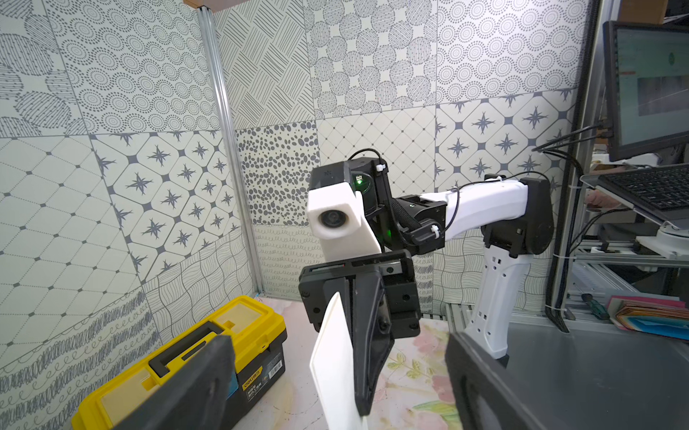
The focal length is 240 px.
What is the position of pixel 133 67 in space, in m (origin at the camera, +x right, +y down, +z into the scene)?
(-0.519, -0.341, 0.580)

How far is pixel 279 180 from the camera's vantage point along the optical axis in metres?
0.882

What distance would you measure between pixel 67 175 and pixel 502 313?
2.860 ft

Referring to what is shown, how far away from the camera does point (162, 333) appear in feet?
2.138

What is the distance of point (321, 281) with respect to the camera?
0.202 metres

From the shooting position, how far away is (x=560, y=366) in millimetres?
607

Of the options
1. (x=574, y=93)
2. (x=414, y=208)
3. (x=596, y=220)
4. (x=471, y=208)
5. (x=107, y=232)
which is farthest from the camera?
(x=596, y=220)

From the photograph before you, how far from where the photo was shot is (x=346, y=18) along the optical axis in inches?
25.99

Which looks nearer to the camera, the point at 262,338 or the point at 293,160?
the point at 262,338

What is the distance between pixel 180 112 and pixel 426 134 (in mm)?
722

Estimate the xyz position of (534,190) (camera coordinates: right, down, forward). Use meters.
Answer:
(0.296, -0.036, 0.385)

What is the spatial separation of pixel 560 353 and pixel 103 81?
4.096 ft

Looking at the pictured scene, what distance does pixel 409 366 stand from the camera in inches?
25.22

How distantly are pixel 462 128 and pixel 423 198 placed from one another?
0.434 m

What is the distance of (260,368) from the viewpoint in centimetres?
56.4

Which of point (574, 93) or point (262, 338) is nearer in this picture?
point (262, 338)

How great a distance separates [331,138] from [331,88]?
0.454ft

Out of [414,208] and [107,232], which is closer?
[414,208]

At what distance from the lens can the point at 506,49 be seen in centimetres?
59.7

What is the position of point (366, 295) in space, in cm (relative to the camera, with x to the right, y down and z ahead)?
(1.6, 5.5, 18.2)

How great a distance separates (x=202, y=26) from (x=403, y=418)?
3.811 ft

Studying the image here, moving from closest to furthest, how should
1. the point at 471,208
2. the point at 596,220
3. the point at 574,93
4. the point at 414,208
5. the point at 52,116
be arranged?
the point at 414,208, the point at 471,208, the point at 52,116, the point at 574,93, the point at 596,220

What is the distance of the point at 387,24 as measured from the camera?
0.638 metres
